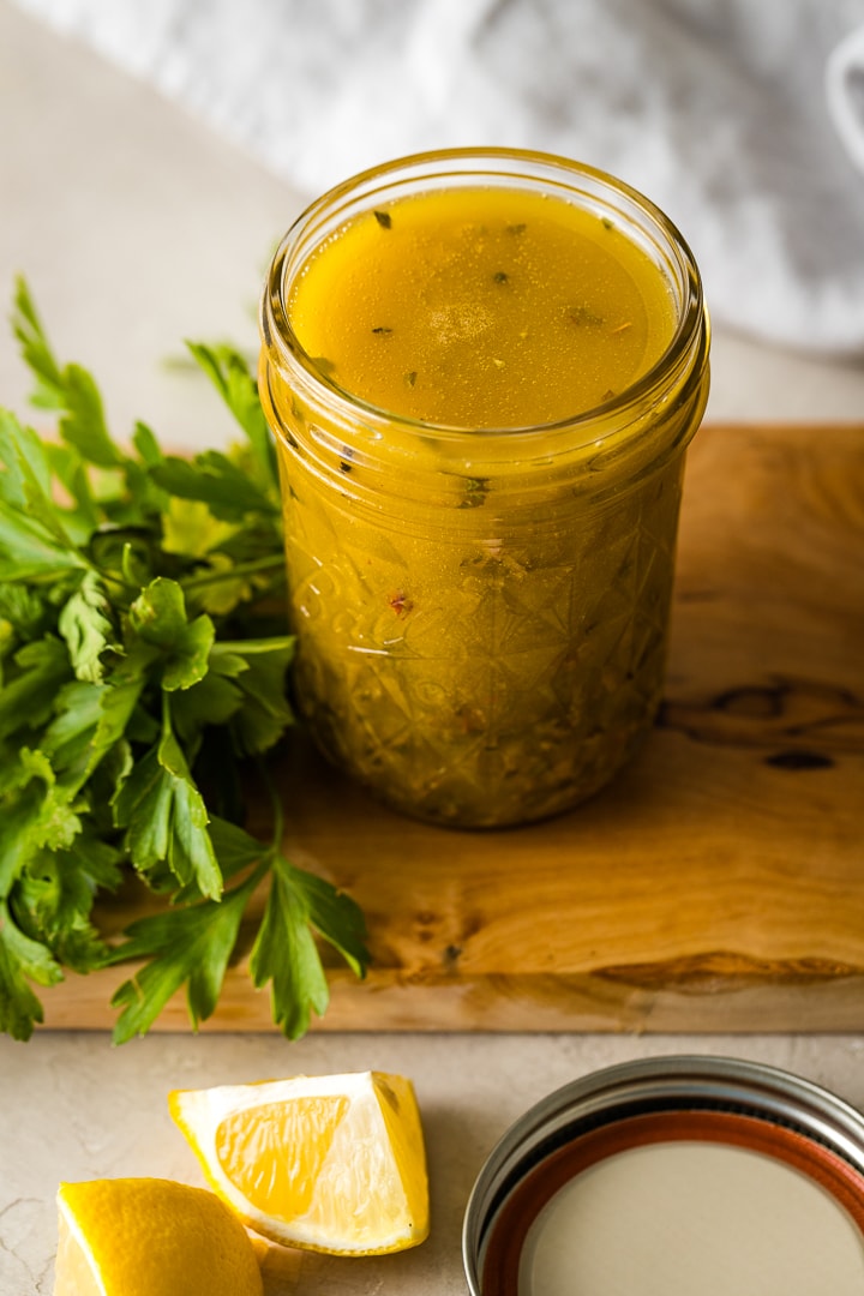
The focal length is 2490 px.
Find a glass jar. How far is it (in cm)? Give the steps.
Pixel: (483, 538)
Opposite edges: (477, 823), (492, 149)
Size in the image = sqrt((492 - 477)^2 + (823 - 149)^2) = 674 px
True size ≈ 10.9 cm
Distance from the camera = focal length * true size / size in the image = 2490 * 10.9 / 674 = 40.3 cm
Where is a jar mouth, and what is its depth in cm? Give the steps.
Pixel: (481, 175)
Opposite edges: (271, 264), (699, 285)
Size in the image = sqrt((699 - 271)^2 + (285 - 264)^2) = 429 px
True size ≈ 6.9 cm
Distance from the camera = focal length * true size / size in the image = 2490 * 6.9 / 429 = 40.0 cm
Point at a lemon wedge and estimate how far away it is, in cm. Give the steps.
Pixel: (316, 1157)
Opposite edges: (172, 1114), (427, 1194)
Size in the image = sqrt((427 - 172)^2 + (1194 - 1114)^2) = 267 px
True size ≈ 4.3 cm
Distance from the camera = focal length * true size / size in the image = 2490 * 4.3 / 267 = 40.1 cm
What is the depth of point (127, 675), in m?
0.406
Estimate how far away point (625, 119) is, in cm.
56.0
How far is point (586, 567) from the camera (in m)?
0.395
